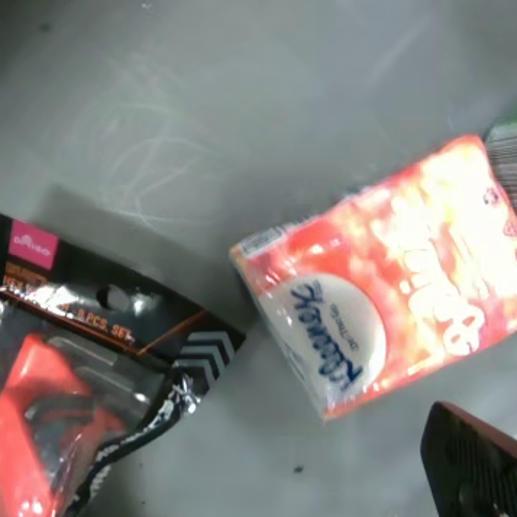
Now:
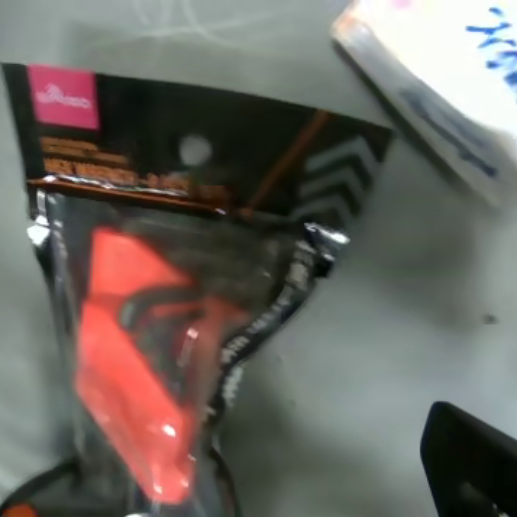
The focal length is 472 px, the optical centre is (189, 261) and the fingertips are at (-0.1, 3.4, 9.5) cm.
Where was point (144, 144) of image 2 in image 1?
[81, 288]
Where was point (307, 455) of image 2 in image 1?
out of view
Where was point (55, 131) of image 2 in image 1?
[19, 261]
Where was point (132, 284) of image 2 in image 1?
[43, 386]
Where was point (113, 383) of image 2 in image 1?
[5, 461]
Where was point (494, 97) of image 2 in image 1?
[301, 338]
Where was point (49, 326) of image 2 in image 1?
out of view
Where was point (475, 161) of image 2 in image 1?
[294, 367]
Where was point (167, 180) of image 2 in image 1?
[91, 315]
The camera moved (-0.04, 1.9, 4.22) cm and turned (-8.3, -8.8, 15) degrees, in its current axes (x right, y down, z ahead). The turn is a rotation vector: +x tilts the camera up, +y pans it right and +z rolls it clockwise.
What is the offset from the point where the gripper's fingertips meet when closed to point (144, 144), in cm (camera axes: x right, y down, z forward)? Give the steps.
Same point in image 1: (81, 288)
Lens distortion: small
Without the rotation = (81, 288) rotated by (8.3, 8.8, -15) degrees = (156, 237)
Shift in y = 237 − 144 = 93 px
Pixels from centre = 237 − 261 = -24 px
Depth = (focal length × move down − pixels from centre × move ahead) / shift = (472 × 1.9 − (-24) × 4.22) / 93 = (896.8 − (-101.28)) / 93 = 998.08 / 93 = 10.7 cm
Right of the camera = (x − centre x) × depth / focal length = (144 − 189) × 10.7 / 472 = -1.0 cm
Down from the camera = (y − centre y) × depth / focal length = (144 − 261) × 10.7 / 472 = -2.7 cm
From the fingertips = (right, down, depth) − fingertips = (-1.0, -2.7, 10.7) − (-0.1, 3.4, 9.5) = (-0.9, -6.1, 1.2) cm
Would closing now pinch that exact spot? no
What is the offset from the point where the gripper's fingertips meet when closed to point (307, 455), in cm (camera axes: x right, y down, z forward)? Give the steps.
Same point in image 1: out of view, so can't triangulate
Depth by eye ≈ 13.9 cm
Right of the camera = (x − centre x) × depth / focal length = (307 − 189) × 13.9 / 472 = 3.5 cm
Down from the camera = (y − centre y) × depth / focal length = (455 − 261) × 13.9 / 472 = 5.7 cm
From the fingertips = (right, down, depth) − fingertips = (3.5, 5.7, 13.9) − (-0.1, 3.4, 9.5) = (3.6, 2.3, 4.4) cm
Would closing now pinch that exact spot? no
